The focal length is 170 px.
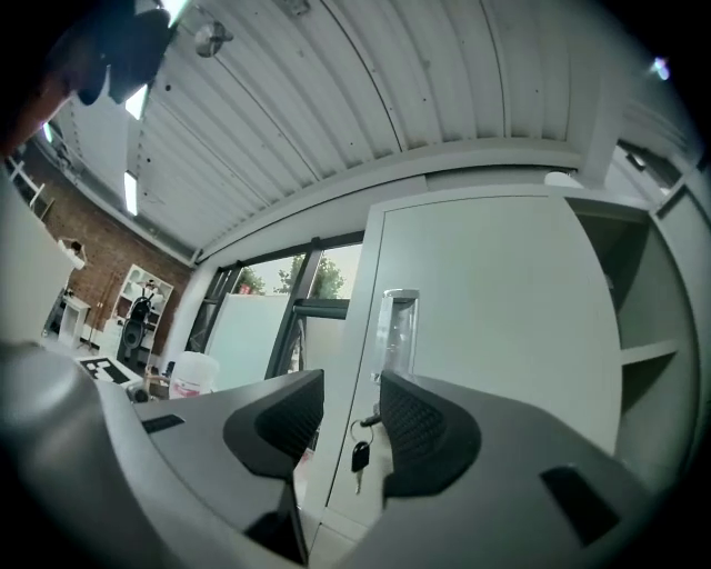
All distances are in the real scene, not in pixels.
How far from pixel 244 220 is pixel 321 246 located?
1274 mm

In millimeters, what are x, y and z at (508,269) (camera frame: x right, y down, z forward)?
(167, -20, 141)

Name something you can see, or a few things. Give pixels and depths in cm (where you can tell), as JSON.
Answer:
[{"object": "locker door", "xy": [500, 367], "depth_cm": 11.2}, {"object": "hanging key", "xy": [358, 456]}, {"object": "shelf", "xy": [650, 353]}, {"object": "handle", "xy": [398, 325], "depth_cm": 17.7}]

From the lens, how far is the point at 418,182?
3.069ft

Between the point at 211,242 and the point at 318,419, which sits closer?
the point at 318,419

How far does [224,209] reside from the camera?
5.716 ft

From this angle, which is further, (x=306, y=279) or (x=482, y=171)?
(x=306, y=279)

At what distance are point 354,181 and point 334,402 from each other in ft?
4.167

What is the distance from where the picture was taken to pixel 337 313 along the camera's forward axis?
109.6 cm

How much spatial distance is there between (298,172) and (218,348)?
2197 mm

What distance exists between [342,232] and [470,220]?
1354 millimetres

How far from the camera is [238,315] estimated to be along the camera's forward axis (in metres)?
1.783

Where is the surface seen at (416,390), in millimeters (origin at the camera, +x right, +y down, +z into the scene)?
(32, 51, 74)

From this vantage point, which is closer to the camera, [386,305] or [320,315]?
[386,305]

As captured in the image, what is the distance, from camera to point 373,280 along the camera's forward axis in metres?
0.219

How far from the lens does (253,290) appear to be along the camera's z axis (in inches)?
74.69

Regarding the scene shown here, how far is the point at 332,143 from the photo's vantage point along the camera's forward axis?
1003mm

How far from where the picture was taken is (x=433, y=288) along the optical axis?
0.176 meters
